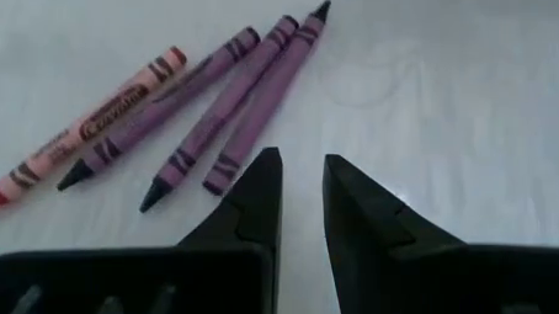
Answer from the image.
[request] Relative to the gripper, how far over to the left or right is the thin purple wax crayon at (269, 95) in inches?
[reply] Left 0.3 inches
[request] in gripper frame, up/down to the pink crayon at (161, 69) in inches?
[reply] Up 0.4 inches
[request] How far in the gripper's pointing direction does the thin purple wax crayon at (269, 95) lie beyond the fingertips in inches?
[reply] 2.4 inches
